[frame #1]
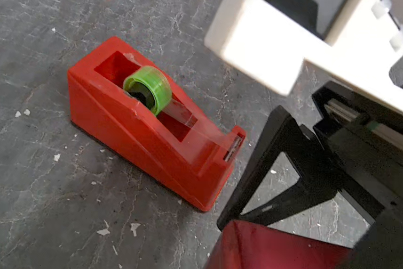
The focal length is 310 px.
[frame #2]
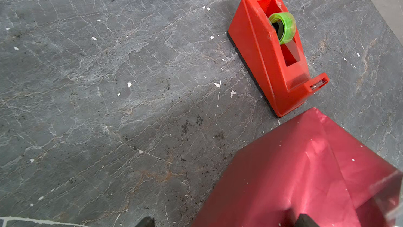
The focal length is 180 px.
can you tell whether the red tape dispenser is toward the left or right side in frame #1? left
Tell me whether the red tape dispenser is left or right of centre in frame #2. right
